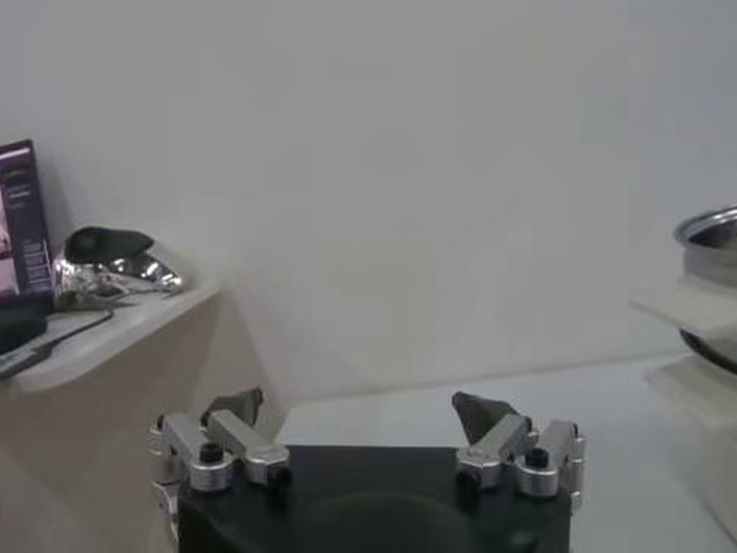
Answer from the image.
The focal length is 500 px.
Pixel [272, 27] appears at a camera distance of 26.6 inches.
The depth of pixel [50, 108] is 29.1 inches.
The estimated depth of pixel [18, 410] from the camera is 32.5 inches.
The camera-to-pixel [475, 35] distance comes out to 25.4 inches.
